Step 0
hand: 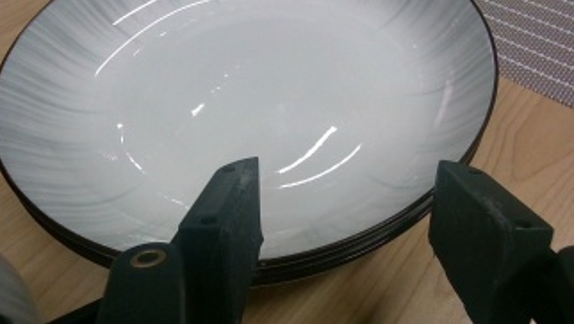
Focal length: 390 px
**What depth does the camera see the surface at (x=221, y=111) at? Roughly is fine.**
Looks like 166 millimeters.

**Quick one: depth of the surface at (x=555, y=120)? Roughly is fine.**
I'd say 162 millimeters.

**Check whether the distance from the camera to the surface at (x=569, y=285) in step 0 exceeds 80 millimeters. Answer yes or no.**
no

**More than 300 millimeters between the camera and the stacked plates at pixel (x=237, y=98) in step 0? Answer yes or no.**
no

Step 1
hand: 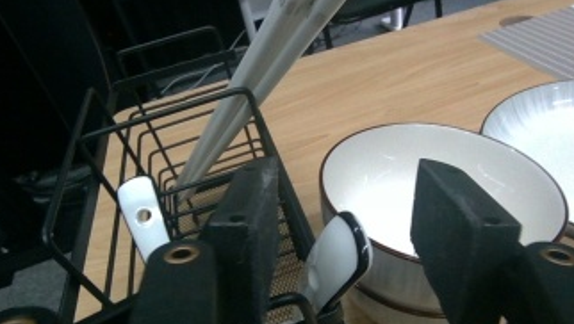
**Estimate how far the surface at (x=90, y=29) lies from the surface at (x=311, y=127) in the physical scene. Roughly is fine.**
Approximately 1133 millimeters.

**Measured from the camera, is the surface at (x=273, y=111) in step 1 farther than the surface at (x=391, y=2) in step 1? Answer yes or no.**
no

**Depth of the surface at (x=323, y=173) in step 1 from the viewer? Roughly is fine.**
Its depth is about 194 millimeters.

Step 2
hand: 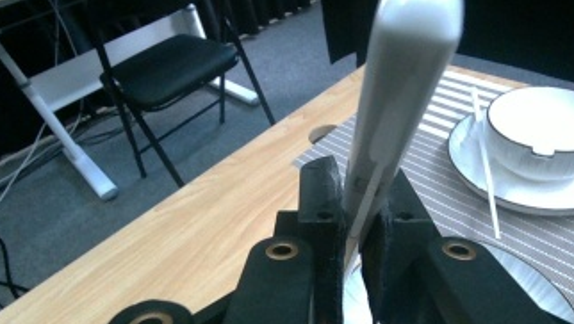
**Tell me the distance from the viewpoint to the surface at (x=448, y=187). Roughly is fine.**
421 millimeters.

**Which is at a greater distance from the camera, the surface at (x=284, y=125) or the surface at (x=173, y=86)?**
The surface at (x=173, y=86), it's more distant.

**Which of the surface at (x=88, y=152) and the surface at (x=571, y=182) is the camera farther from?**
The surface at (x=88, y=152) is further.

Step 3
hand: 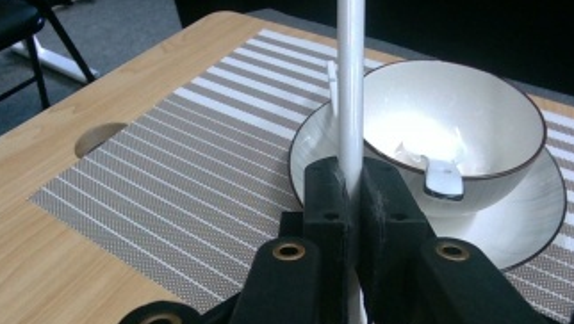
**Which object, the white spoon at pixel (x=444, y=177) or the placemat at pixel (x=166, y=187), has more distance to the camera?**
Looks like the placemat.

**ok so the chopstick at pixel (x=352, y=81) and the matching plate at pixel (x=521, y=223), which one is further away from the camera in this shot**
The matching plate is the farther one.

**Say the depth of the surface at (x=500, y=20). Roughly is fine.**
Its depth is about 1066 millimeters.

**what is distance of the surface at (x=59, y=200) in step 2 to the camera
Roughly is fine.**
The camera is 1596 millimeters from the surface at (x=59, y=200) in step 2.

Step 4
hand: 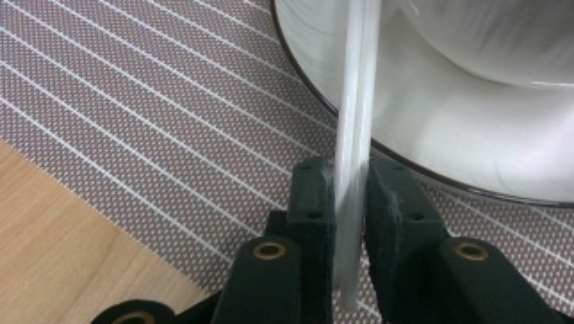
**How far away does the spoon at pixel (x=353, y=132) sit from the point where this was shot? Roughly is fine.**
It's 99 millimeters away.

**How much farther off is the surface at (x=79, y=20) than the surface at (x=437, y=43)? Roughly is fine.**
Approximately 64 millimeters.

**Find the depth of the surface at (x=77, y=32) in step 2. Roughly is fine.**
1782 millimeters, roughly.

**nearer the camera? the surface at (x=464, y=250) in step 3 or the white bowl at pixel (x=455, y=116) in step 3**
The surface at (x=464, y=250) in step 3 is in front.

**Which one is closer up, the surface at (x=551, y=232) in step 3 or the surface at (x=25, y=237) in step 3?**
The surface at (x=551, y=232) in step 3 sits closer.

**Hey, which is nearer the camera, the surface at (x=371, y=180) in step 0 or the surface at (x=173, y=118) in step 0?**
The nearer one is the surface at (x=371, y=180) in step 0.

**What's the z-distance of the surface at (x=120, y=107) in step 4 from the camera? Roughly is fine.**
About 165 millimeters from the camera.

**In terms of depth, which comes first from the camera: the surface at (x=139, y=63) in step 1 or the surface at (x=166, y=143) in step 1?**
Going with the surface at (x=166, y=143) in step 1.

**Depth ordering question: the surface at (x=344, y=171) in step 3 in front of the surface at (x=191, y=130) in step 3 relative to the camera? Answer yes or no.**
yes

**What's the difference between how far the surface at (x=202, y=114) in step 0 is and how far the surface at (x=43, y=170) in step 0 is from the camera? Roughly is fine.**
Just about 36 millimeters.

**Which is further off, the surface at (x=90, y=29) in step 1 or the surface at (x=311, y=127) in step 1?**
The surface at (x=90, y=29) in step 1 lies farther out.

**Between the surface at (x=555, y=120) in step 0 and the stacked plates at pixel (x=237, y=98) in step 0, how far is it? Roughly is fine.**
Close to 139 millimeters.

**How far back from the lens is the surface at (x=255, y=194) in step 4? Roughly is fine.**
Roughly 143 millimeters.

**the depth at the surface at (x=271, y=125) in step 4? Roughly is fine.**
Close to 157 millimeters.

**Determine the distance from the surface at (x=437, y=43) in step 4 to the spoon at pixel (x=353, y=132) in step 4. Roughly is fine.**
They're about 52 millimeters apart.

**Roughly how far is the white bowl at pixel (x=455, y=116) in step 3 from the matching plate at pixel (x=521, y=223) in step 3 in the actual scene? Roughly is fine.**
Straight line: 82 millimeters.

